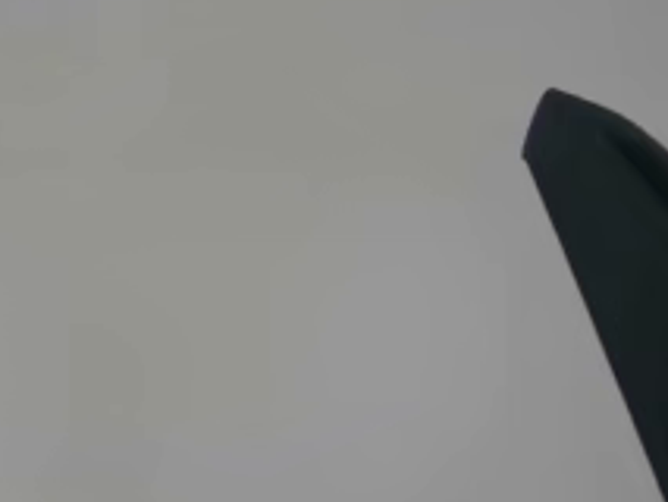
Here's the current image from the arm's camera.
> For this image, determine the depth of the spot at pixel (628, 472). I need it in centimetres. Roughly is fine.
28 centimetres
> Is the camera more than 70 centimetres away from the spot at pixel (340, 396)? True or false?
false
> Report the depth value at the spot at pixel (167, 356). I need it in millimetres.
274 millimetres
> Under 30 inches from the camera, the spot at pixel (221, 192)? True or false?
true
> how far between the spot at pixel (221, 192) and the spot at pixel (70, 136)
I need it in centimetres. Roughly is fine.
5 centimetres
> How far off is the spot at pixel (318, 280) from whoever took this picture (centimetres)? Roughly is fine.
30 centimetres
